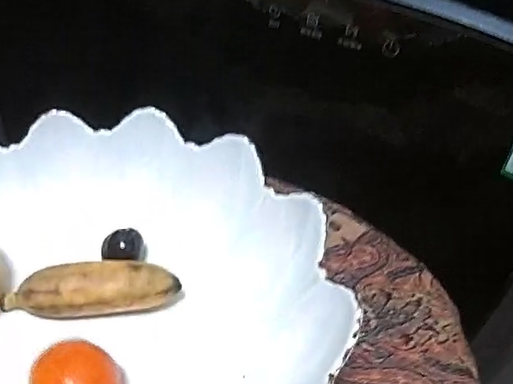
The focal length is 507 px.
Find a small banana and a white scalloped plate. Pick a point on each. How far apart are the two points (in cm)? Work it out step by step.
Small banana: at (93, 289), depth: about 26.8 cm
White scalloped plate: at (229, 337), depth: about 27.3 cm
Gap in the image plane: about 7.8 cm
Depth gap = 27.3 - 26.8 = 0.5 cm
Straight-line distance = sqrt(gap in the image plane^2 + depth gap^2) = sqrt(7.8^2 + 0.5^2) = 7.8 cm
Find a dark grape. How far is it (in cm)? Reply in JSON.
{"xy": [123, 244], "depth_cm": 29.0}
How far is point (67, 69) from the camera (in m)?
0.468
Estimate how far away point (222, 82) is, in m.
0.387
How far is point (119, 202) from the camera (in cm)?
31.5
